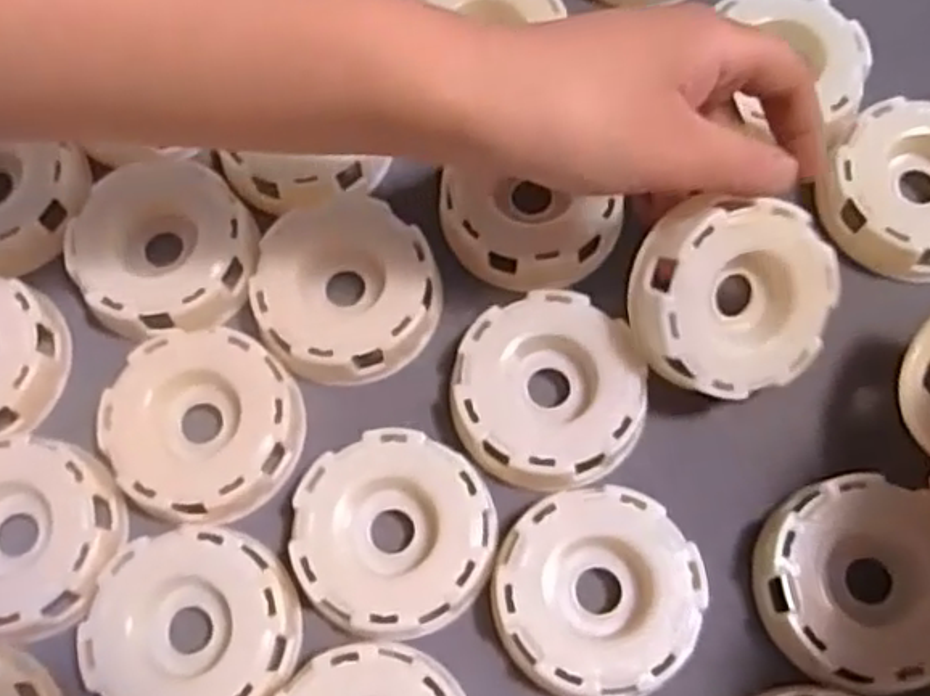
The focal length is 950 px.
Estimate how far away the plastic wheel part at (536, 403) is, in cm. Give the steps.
Edge pixels: (548, 289), (547, 492)
True size ≈ 7.0 cm
Size in the image = √((548 − 547)² + (492 − 289)²) = 203 px
Depth = focal length × true size / size in the image = 950 × 7.0 / 203 = 32.8 cm
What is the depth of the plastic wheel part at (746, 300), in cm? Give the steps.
Edge pixels: (626, 300), (838, 300)
True size ≈ 7.0 cm
Size in the image = 838 − 626 = 212 px
Depth = focal length × true size / size in the image = 950 × 7.0 / 212 = 31.4 cm
